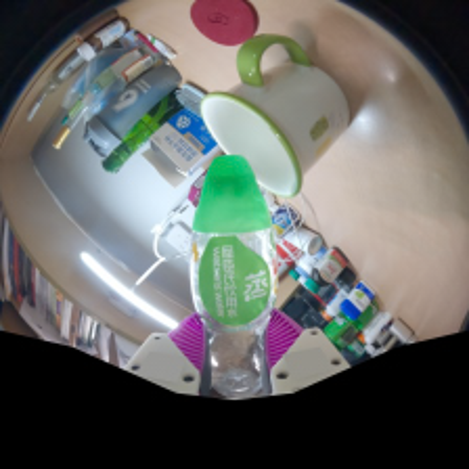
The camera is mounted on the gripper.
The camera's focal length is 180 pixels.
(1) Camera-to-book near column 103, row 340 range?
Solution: Approximately 30.8 cm.
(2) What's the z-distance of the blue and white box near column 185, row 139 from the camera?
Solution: 32.3 cm or so.
